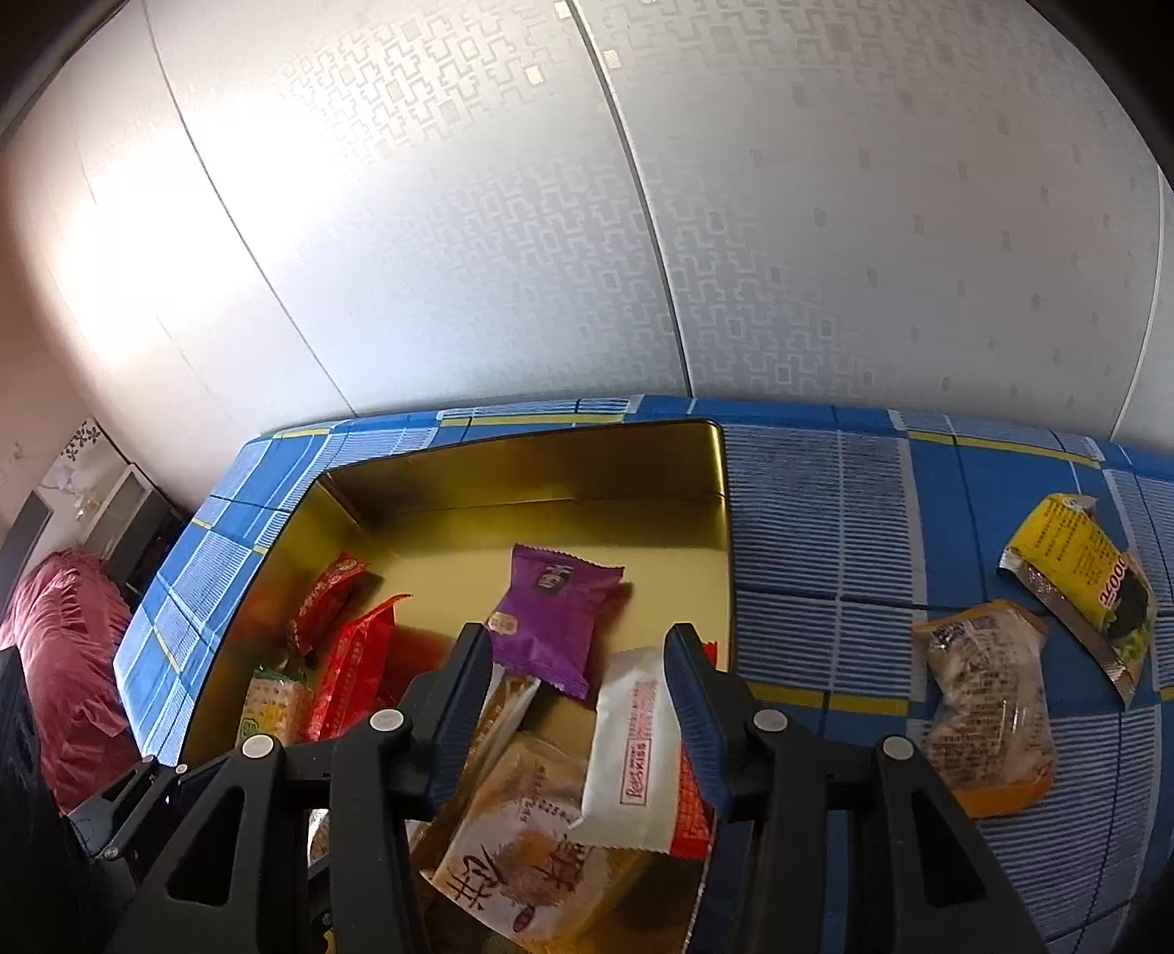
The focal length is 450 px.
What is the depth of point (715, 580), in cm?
22.3
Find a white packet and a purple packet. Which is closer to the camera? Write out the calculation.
White packet: at (639, 749), depth ≈ 15.0 cm
Purple packet: at (551, 617), depth ≈ 20.7 cm
Comparison: 15.0 < 20.7
Closer: white packet
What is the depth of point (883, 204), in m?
0.186
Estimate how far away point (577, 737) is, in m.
0.183
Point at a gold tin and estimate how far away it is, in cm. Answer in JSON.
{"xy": [588, 470], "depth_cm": 27.6}
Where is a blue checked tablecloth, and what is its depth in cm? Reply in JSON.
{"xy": [844, 558], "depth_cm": 20.7}
